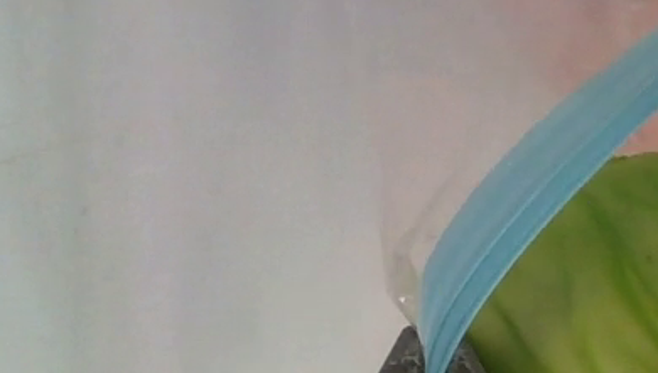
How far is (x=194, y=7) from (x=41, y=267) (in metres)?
0.14

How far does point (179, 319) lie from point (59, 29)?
0.468 ft

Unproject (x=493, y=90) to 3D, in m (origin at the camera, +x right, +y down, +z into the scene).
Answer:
(0.079, -0.046, 0.344)

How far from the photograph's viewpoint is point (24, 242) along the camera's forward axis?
34.4 centimetres

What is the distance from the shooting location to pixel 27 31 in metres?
0.36

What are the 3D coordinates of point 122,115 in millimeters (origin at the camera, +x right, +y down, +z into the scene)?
(-91, -31, 351)

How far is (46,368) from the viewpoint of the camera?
334 millimetres

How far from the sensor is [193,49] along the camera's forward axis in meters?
0.35

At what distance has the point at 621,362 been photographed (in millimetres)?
120

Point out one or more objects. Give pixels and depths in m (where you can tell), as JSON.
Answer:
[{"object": "zip-top bag", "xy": [365, 36], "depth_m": 0.351}, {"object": "light blue zipper", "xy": [601, 103]}]

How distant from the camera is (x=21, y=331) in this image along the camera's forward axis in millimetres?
338

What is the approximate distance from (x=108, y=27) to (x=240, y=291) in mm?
134

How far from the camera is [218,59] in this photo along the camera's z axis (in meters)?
0.35

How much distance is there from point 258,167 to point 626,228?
0.23 m

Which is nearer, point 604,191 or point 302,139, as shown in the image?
point 604,191

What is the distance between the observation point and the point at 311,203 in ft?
1.12
